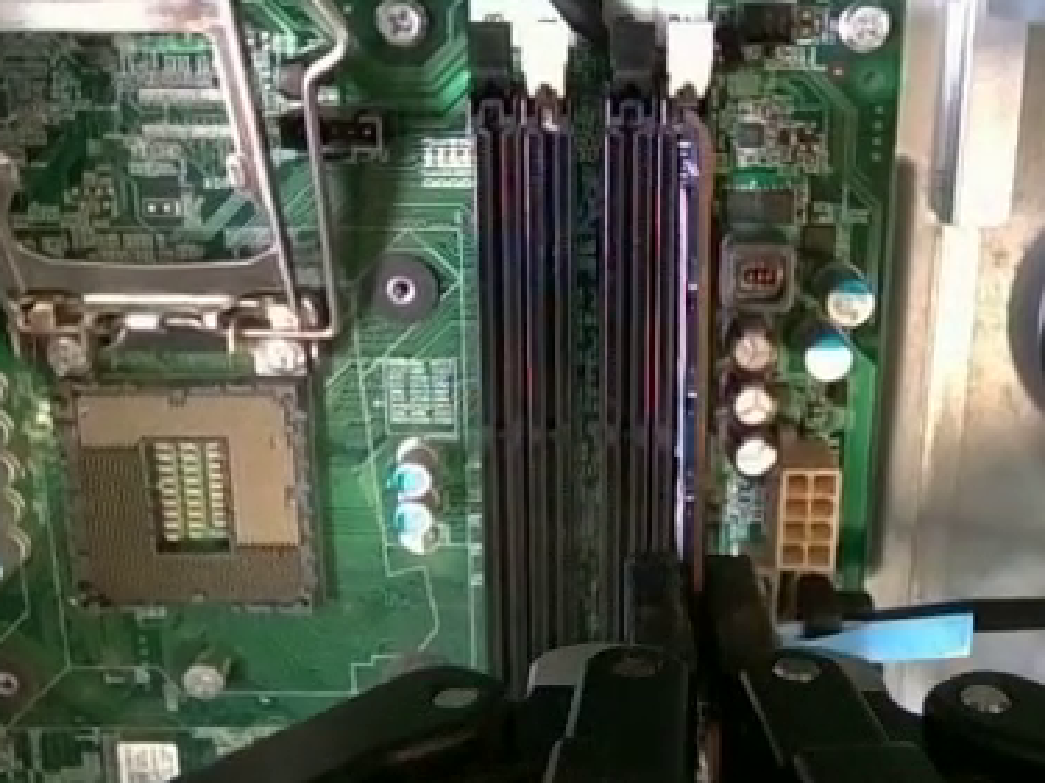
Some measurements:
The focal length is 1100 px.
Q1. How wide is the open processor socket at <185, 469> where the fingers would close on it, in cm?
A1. 4.0 centimeters

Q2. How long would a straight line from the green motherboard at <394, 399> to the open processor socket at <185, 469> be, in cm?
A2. 3.8 centimeters

